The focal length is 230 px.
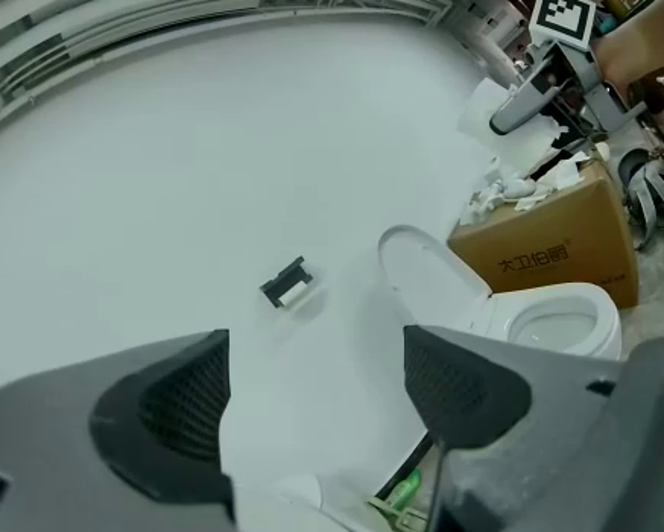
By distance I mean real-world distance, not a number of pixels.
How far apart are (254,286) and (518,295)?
1016 millimetres

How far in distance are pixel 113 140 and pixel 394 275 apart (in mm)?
1301

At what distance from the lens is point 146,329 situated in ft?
2.109

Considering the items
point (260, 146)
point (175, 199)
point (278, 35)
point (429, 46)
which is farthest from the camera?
point (429, 46)

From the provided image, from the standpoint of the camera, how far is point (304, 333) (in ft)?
2.806

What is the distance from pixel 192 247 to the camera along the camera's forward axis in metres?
0.739

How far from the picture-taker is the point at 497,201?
1.067 meters

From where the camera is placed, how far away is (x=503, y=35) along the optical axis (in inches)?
100.88

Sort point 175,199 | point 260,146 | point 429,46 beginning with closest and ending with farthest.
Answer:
point 175,199, point 260,146, point 429,46

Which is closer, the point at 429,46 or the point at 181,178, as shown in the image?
the point at 181,178

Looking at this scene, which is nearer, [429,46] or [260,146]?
[260,146]

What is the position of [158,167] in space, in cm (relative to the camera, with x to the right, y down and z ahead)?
(-69.3, -36.1, 71.2)

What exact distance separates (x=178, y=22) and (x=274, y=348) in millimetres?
1874

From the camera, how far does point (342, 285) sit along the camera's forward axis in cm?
94.8

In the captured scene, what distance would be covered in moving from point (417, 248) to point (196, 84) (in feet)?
4.424

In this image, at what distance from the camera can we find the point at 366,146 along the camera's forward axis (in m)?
1.147

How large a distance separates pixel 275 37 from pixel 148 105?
3.498 feet

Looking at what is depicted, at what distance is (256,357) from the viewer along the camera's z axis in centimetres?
77.5

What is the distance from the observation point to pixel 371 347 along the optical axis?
3.122ft

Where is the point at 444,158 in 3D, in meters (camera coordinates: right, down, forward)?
(0.823, -0.740, 1.432)

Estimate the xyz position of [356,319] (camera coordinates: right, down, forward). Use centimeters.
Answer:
(9.9, 22.2, 94.6)

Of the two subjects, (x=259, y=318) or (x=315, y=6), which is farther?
(x=315, y=6)

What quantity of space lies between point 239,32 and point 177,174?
1.217 meters
